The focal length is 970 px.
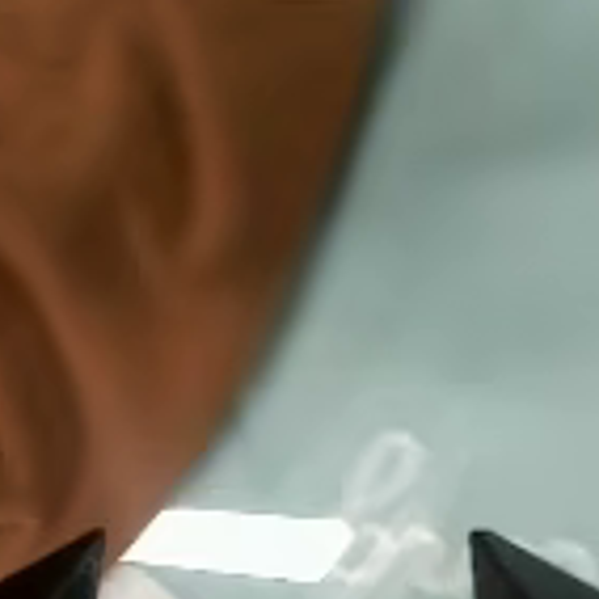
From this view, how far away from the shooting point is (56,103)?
20.5 centimetres

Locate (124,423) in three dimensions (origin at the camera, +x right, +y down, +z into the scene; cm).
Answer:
(-4.3, 3.0, 23.4)

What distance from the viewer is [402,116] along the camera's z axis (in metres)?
0.173

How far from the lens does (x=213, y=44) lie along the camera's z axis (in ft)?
0.600

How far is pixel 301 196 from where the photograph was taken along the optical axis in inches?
7.38

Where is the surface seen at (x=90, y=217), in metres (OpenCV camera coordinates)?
(-0.046, -0.018, 0.214)

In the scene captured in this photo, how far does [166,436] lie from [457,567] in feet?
0.244

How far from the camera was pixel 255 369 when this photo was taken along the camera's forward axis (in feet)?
0.684

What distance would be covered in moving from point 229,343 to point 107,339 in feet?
0.112

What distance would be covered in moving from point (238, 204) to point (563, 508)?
87mm

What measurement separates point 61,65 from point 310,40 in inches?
2.25

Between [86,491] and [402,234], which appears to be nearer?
[402,234]

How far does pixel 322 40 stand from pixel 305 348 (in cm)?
6.2

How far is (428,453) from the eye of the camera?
196 millimetres

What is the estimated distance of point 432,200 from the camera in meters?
0.176

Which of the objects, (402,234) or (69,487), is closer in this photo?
(402,234)

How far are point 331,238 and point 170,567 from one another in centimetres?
10.7

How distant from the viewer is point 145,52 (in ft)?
0.624

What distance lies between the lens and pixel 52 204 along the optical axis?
0.217 meters

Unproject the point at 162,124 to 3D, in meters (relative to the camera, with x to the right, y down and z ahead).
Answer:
(-0.027, -0.035, 0.196)
